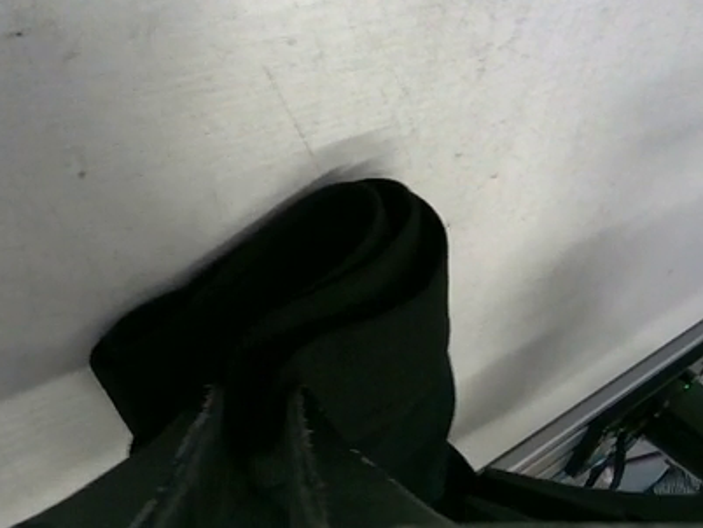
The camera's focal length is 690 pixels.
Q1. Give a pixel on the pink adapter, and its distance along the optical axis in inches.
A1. I can't see the pink adapter here.

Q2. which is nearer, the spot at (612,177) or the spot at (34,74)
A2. The spot at (34,74) is nearer.

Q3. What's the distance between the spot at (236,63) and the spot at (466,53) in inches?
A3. 2.6 inches

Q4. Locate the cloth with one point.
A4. (340,294)

